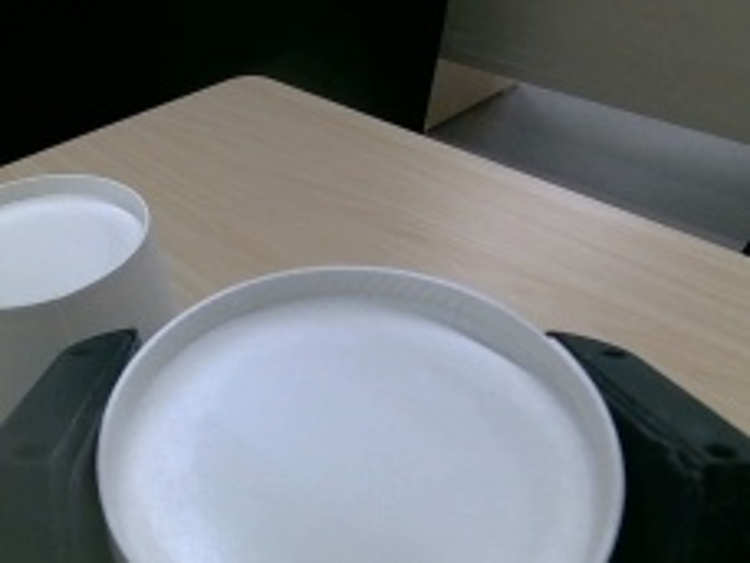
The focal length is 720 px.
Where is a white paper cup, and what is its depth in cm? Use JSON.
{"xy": [360, 479], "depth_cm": 7.8}
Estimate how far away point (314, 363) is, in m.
0.090
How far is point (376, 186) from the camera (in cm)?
46.6
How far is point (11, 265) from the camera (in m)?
0.149
